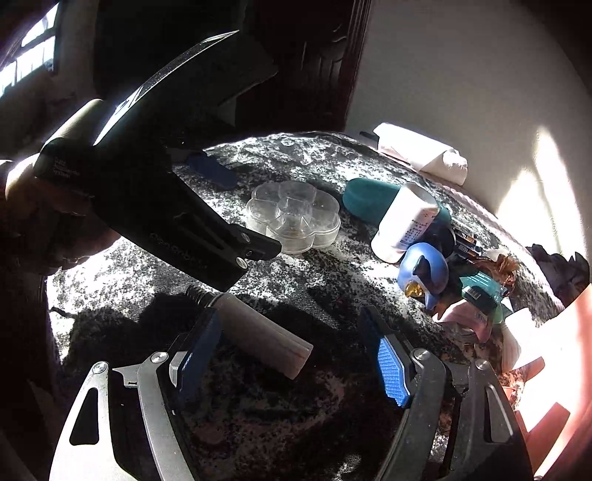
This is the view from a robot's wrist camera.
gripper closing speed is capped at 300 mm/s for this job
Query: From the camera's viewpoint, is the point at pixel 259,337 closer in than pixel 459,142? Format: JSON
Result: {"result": true}
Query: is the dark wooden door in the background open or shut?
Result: looks shut
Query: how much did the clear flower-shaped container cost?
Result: there's no way to tell its price from the photo.
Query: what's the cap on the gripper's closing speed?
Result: 300 mm/s
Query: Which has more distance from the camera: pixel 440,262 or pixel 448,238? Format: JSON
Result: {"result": "pixel 448,238"}
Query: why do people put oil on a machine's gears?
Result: it cuts friction so the gears wear down more slowly.
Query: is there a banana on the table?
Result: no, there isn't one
